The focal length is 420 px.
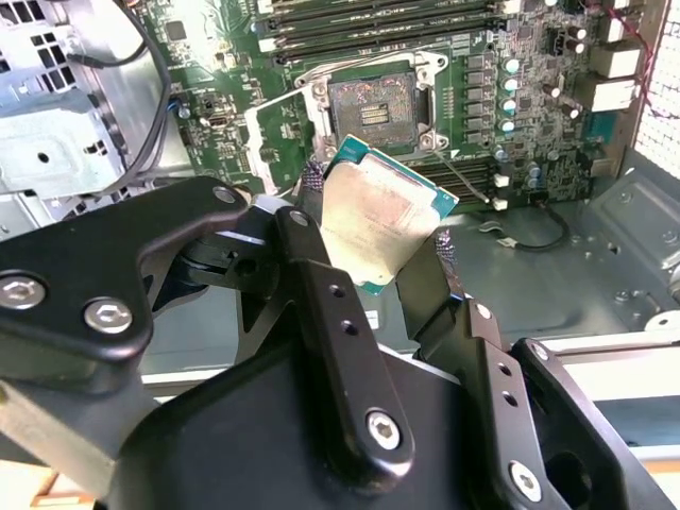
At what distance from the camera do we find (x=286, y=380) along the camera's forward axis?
70 mm

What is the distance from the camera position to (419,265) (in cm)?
14.9

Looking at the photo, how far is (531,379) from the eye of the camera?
4.18 inches

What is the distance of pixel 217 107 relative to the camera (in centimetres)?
29.9

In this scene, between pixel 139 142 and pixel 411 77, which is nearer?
pixel 411 77

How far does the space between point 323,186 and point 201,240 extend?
53mm

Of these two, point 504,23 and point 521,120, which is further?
point 521,120

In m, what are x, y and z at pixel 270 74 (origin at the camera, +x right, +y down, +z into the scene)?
(-0.046, -0.121, 0.285)

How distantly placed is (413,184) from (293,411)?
0.094 metres

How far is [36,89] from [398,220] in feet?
0.828

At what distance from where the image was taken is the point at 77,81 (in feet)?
0.973

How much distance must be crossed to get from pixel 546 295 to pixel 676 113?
122 millimetres

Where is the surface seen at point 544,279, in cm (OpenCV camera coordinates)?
(13.4, 1.8, 27.2)

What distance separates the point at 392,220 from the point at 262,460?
10.0cm

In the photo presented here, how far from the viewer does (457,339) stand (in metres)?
0.110

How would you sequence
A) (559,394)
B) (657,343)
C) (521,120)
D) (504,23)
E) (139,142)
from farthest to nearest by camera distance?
(139,142) > (521,120) > (504,23) > (657,343) > (559,394)

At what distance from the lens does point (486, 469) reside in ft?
0.222

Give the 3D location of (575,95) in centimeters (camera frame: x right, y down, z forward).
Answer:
(16.1, -10.7, 28.4)

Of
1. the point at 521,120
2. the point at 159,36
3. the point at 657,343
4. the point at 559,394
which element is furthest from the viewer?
the point at 521,120

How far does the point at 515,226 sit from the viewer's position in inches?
12.67

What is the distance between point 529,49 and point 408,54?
0.258 feet

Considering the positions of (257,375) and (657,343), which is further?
(657,343)

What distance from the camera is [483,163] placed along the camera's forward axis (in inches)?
12.38
